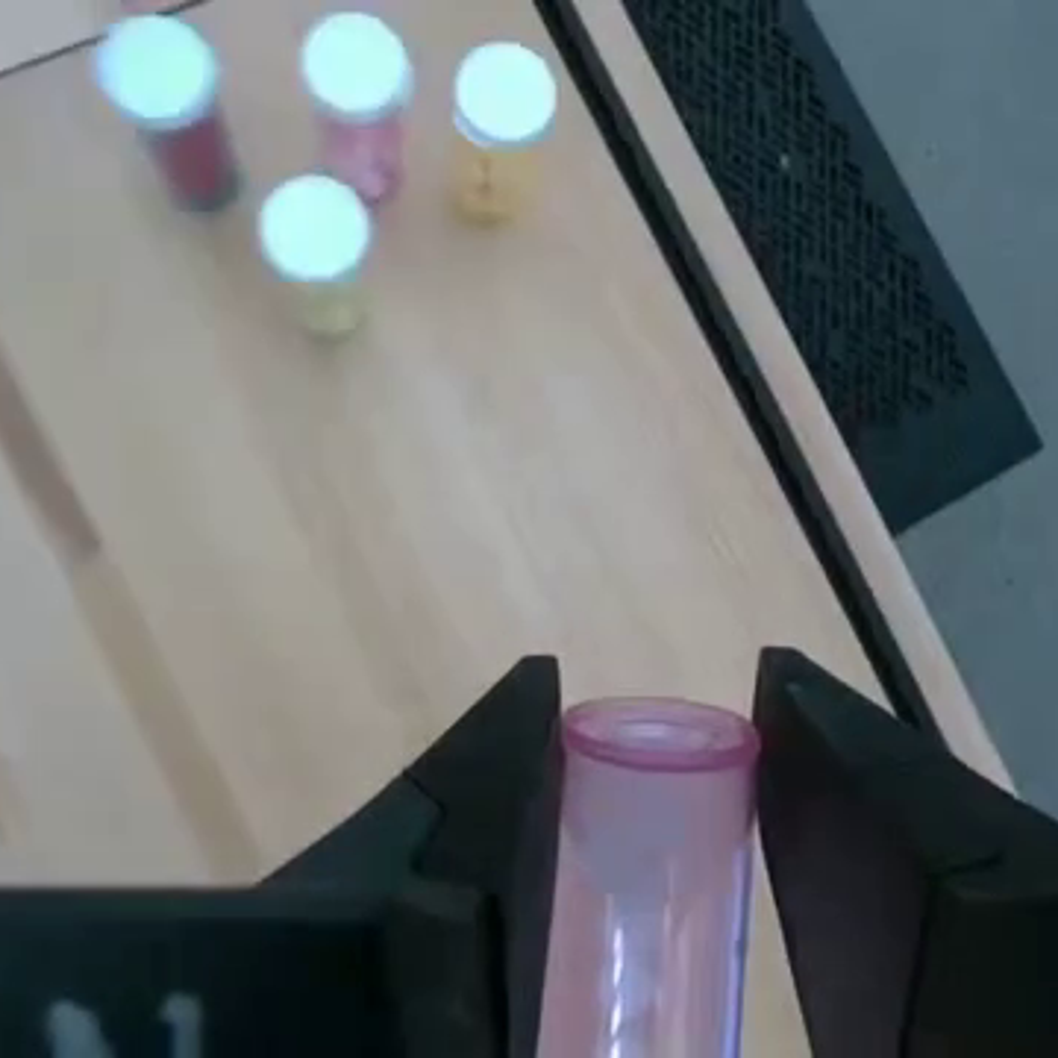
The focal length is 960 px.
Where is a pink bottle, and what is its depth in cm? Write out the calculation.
Pixel: (357, 69)
Endpoints: (318, 108), (404, 108)
Size in pixels = 404 - 318 = 86 px
Real size ~ 2.1 cm
Distance from the camera = focal length * real size / size in pixels = 960 * 2.1 / 86 = 23.4 cm
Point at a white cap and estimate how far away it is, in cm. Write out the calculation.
Pixel: (501, 89)
Endpoints: (456, 94), (556, 94)
Size in pixels = 556 - 456 = 100 px
Real size ~ 2.6 cm
Distance from the camera = focal length * real size / size in pixels = 960 * 2.6 / 100 = 25.0 cm
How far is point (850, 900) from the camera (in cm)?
7.4
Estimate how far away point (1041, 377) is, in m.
1.296
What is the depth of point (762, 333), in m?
0.350
